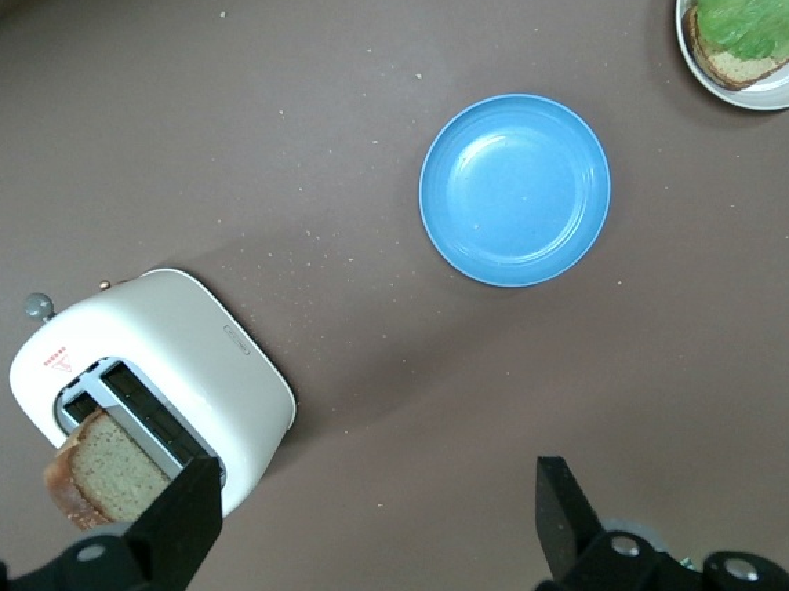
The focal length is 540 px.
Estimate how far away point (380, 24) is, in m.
0.542
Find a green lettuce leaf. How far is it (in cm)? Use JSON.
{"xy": [757, 11], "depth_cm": 51.4}
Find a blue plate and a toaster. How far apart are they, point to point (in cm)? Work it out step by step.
Blue plate: pixel (515, 171), depth ~ 56.1 cm
Toaster: pixel (151, 350), depth ~ 43.7 cm
Gap across the image ~ 36.4 cm
Depth gap = 56.1 - 43.7 = 12.4 cm
Distance = sqrt(gap across the image**2 + depth gap**2) = sqrt(36.4**2 + 12.4**2) = 38.5 cm
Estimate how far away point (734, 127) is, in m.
0.566
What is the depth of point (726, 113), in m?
0.564
